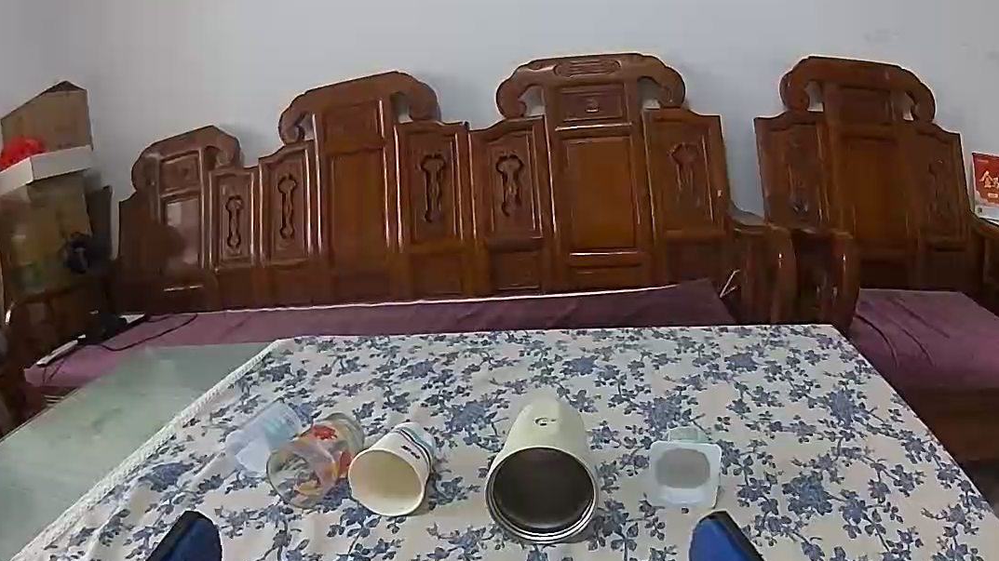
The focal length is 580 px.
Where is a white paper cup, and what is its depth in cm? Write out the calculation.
Pixel: (388, 473)
Opposite edges: (371, 445), (424, 498)
Size in the image = √((424 - 371)² + (498 - 445)²) = 75 px
Physical size ≈ 6.7 cm
Distance = focal length · physical size / size in the image = 580 · 6.7 / 75 = 51.8 cm
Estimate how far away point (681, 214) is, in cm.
140.0
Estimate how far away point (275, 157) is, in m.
1.707
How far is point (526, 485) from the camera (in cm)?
47.2
